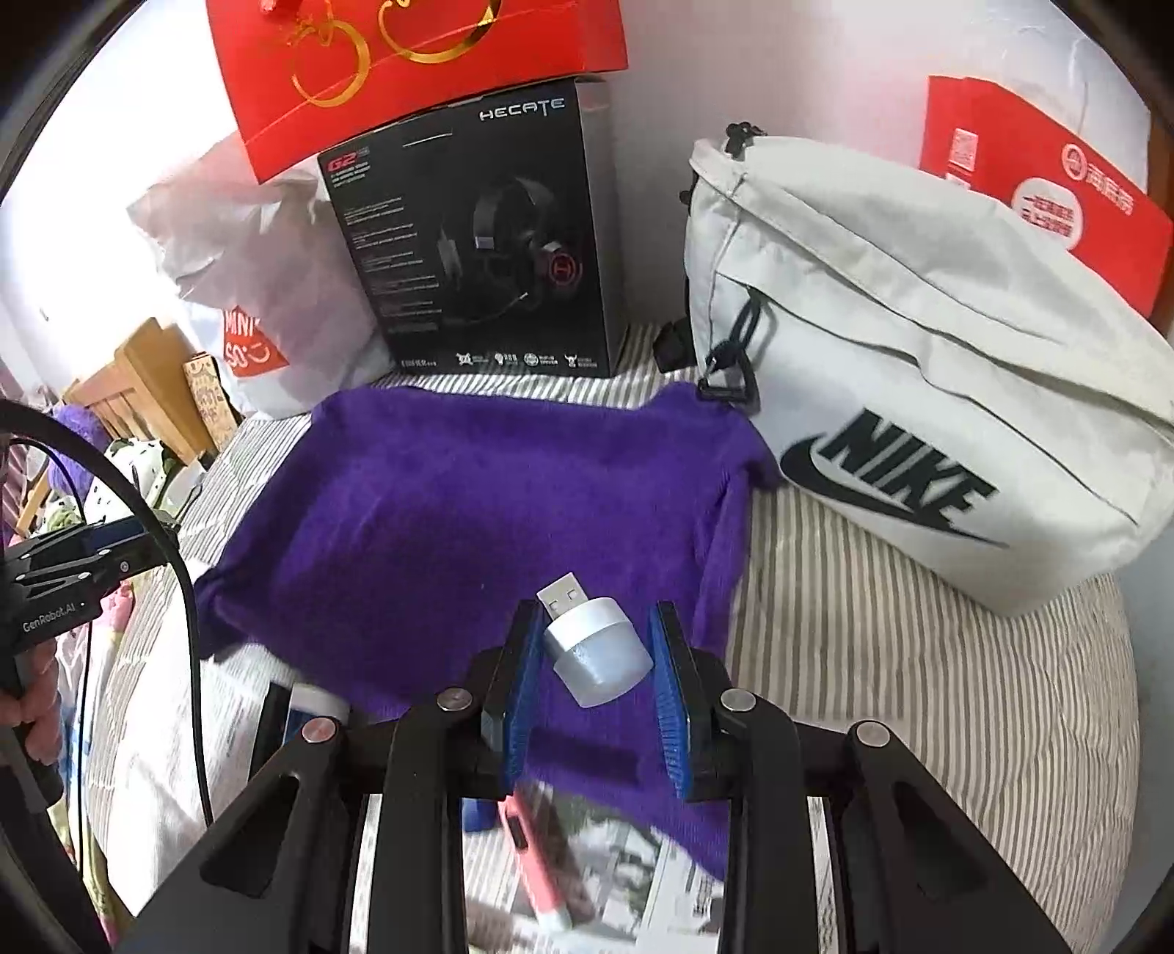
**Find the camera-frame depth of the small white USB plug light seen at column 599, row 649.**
Estimated at 104 mm.

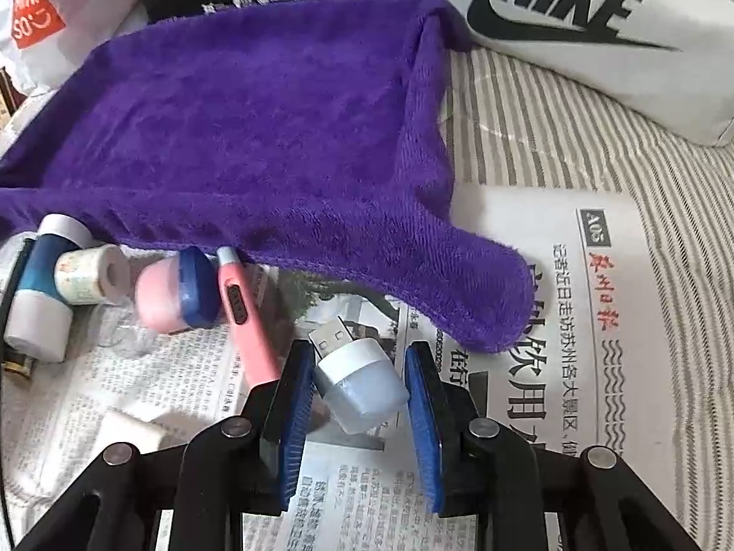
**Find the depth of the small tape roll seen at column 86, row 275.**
Estimated at 154 mm.

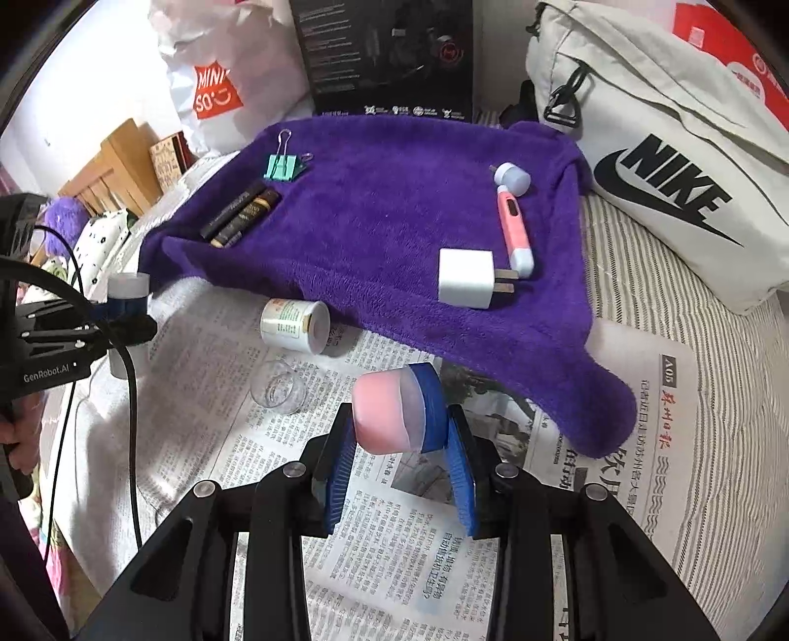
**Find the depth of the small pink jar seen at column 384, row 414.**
Estimated at 108 mm.

